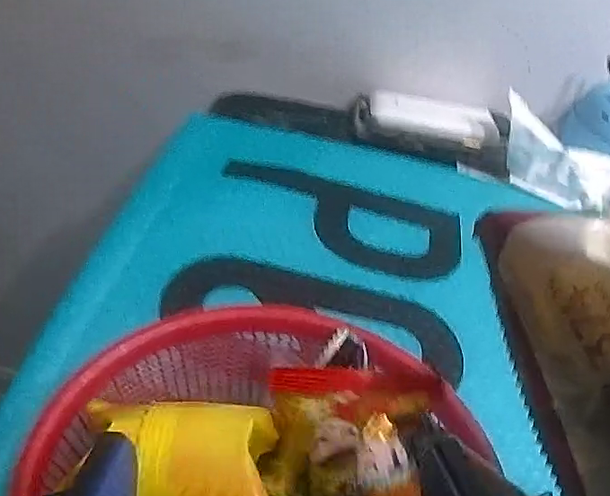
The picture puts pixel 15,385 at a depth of 23 cm.
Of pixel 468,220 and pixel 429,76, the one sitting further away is pixel 429,76.
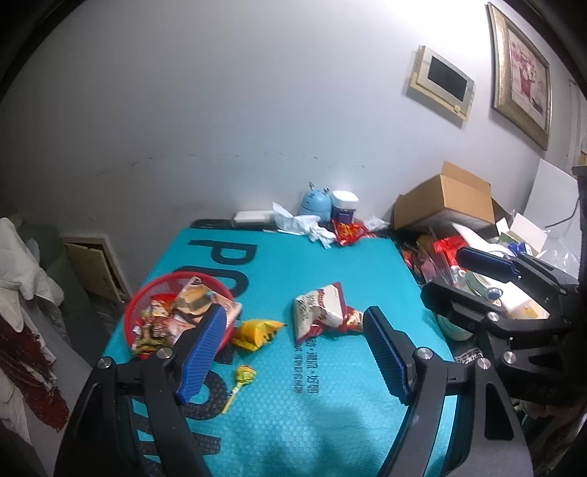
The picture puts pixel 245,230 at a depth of 59 cm.
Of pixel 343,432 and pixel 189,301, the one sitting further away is pixel 189,301.
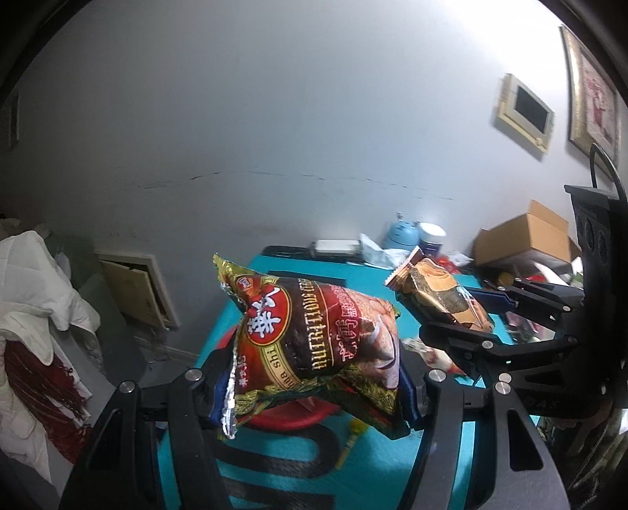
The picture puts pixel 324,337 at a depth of 8 cm.
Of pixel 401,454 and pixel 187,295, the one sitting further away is pixel 187,295.
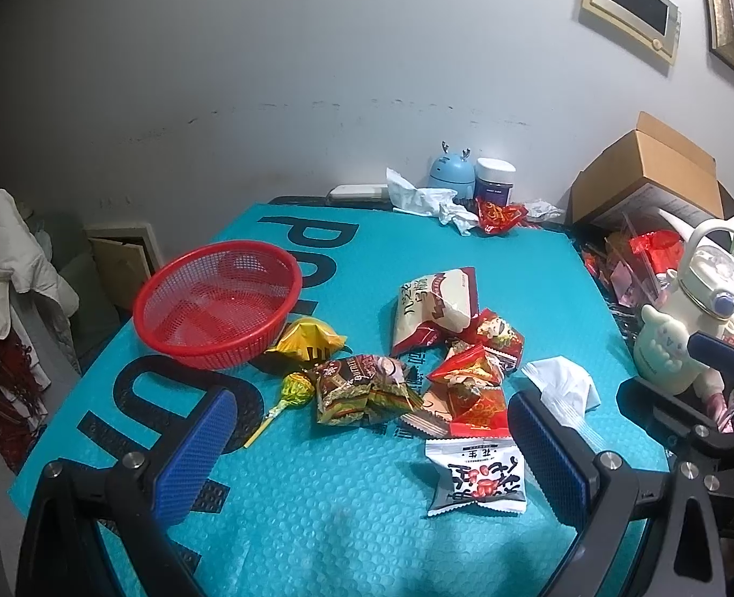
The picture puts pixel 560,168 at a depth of 53 cm.
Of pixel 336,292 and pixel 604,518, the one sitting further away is pixel 336,292.
